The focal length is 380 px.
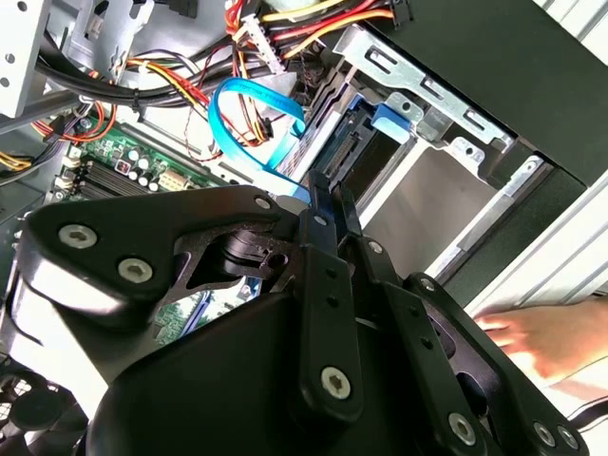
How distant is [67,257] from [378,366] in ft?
0.21

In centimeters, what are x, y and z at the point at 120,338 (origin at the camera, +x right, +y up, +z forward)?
(-3.3, -2.1, 6.8)

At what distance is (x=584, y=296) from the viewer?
41.1cm

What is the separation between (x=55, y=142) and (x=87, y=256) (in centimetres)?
28.3

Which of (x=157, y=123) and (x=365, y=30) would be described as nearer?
(x=365, y=30)

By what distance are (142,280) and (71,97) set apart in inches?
10.15

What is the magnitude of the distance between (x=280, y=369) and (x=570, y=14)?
0.35m

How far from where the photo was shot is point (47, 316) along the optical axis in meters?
0.07

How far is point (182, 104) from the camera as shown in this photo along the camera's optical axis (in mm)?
262

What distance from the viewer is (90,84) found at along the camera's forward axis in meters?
0.23

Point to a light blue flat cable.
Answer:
(252, 118)

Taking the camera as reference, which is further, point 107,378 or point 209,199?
point 209,199

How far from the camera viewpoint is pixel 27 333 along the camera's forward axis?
73mm

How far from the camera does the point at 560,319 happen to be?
1.346 ft

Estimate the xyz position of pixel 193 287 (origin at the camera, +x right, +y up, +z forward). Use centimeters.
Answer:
(-3.0, -1.7, 10.4)

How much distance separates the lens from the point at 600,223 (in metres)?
0.37

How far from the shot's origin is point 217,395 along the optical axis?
0.06 metres

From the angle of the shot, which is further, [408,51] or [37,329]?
[408,51]
